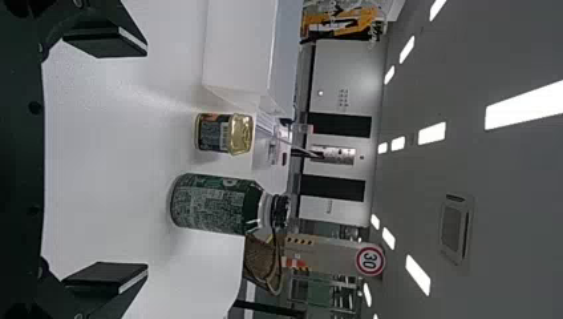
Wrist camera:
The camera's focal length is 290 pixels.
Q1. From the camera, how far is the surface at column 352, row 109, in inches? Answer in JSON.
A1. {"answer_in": 344.6}

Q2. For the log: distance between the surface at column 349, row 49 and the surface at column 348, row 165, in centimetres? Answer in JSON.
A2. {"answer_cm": 353.6}

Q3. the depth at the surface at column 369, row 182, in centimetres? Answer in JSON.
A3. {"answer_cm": 869.0}

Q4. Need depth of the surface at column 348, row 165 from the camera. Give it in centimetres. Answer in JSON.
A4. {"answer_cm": 877.7}

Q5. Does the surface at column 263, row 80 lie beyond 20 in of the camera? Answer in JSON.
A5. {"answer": false}

